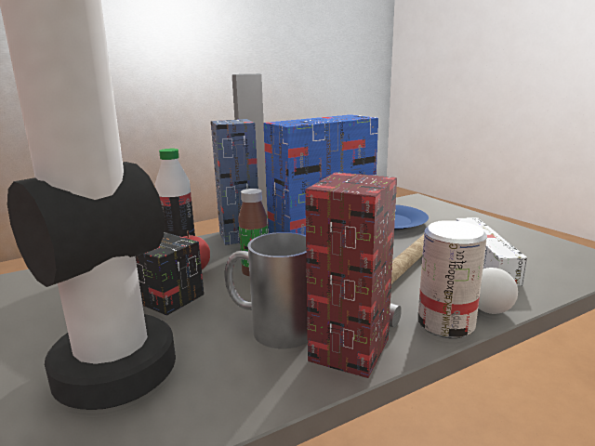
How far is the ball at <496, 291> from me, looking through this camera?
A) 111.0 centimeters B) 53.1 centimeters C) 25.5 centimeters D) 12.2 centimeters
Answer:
B
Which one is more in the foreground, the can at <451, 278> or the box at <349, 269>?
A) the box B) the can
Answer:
A
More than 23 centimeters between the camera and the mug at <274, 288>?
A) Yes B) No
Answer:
A
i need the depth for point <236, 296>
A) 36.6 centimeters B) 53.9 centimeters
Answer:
B
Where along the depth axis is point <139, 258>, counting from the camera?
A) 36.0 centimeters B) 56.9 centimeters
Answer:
B
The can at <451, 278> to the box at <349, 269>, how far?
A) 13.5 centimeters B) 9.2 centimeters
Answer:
A
